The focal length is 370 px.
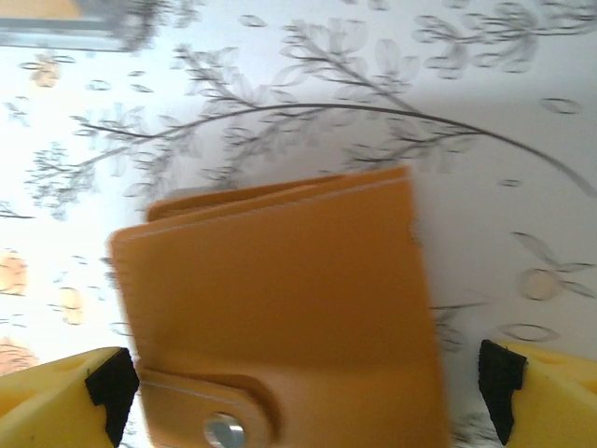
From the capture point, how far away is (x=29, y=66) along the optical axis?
11.3 centimetres

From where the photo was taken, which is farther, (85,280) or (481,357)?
(85,280)

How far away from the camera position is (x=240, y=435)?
9.0cm

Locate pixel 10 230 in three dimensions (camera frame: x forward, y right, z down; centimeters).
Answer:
(12.3, -9.9, 0.2)

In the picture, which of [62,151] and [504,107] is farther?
[62,151]

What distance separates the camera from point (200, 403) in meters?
0.092

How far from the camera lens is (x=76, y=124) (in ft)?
0.366

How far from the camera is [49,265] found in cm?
12.1

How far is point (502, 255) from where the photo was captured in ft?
0.289

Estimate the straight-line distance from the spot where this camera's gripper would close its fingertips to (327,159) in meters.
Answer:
0.053

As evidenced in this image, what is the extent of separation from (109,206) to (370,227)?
8.2 centimetres

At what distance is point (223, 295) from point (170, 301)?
15 millimetres

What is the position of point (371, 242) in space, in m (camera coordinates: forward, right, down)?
(0.081, 0.016, 0.004)

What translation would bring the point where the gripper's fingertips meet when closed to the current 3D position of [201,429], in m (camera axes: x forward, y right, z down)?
(0.000, -0.027, 0.018)

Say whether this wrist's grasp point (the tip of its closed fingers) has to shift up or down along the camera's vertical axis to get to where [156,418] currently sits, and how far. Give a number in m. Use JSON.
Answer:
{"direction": "down", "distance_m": 0.018}

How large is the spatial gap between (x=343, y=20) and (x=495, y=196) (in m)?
0.057

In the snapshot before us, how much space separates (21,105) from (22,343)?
3.25 inches

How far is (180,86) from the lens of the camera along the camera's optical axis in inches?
4.01

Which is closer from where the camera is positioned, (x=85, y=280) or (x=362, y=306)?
(x=362, y=306)

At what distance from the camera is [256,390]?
89 mm

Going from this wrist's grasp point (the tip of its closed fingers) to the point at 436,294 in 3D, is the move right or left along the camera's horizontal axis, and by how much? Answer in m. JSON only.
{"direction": "right", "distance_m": 0.033}

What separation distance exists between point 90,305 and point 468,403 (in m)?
0.118

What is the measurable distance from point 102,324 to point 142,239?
1.95 inches

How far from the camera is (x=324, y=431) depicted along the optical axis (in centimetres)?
8.7

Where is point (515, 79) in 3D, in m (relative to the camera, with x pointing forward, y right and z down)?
(0.083, 0.049, -0.033)
